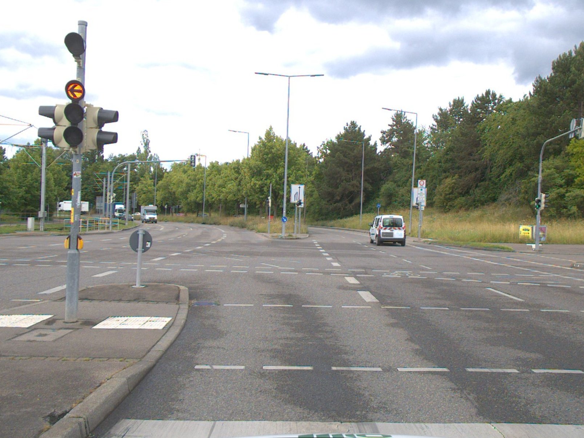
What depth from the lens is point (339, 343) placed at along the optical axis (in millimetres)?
7192

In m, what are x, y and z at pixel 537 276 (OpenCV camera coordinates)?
(6.92, 1.54, 16.37)

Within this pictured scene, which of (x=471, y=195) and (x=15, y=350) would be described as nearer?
(x=15, y=350)

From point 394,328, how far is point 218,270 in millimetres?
8998

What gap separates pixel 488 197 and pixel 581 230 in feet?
100

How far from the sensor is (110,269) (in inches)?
645

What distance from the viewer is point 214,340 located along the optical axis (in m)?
7.36

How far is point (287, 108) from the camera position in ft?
141

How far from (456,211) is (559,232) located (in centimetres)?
3132

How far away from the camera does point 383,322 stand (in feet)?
28.2

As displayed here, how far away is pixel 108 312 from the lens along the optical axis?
8.92m

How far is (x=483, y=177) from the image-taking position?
237ft

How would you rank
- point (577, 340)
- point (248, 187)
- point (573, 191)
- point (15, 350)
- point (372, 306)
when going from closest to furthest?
1. point (15, 350)
2. point (577, 340)
3. point (372, 306)
4. point (573, 191)
5. point (248, 187)

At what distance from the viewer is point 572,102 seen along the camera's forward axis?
2034 inches

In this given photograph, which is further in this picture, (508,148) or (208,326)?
(508,148)

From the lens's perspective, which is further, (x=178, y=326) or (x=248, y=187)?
(x=248, y=187)

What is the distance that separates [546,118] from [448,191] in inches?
732

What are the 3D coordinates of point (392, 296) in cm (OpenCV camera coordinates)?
(194, 144, 1136)

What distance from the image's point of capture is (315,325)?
331 inches

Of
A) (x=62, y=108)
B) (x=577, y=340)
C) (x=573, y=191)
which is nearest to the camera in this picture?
(x=577, y=340)

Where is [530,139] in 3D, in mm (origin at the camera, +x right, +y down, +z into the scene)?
(21890, -6973, 53319)

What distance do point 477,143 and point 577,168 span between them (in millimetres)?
23871

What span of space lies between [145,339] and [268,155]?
56.3m
